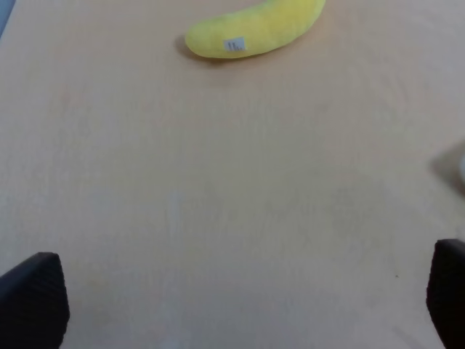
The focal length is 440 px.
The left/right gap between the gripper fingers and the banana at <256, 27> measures 2.3 cm right.
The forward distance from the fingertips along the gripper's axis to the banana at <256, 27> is 37.2 cm.
